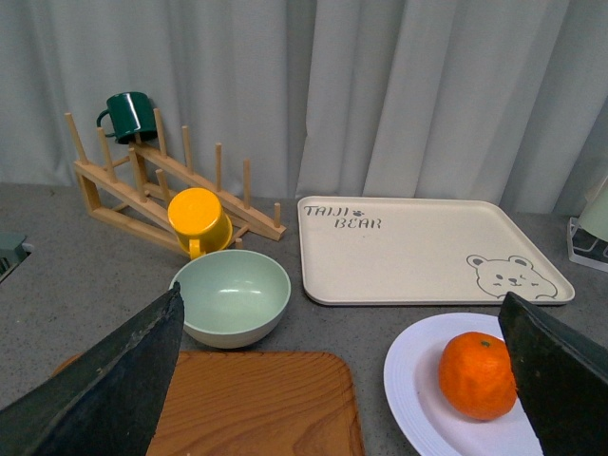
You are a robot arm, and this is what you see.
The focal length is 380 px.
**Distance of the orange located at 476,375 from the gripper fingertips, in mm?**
About 308 mm

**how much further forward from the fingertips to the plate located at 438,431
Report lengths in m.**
About 0.129 m

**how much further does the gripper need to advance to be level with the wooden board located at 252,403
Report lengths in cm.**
About 15.6 cm

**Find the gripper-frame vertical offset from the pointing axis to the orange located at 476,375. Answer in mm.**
Down by 219 mm

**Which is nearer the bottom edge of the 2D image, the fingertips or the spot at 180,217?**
The fingertips

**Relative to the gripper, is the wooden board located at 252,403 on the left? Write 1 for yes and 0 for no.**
1

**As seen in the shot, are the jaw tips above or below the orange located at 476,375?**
Above

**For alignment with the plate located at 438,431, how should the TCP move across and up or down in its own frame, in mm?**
Right by 113 mm, down by 262 mm

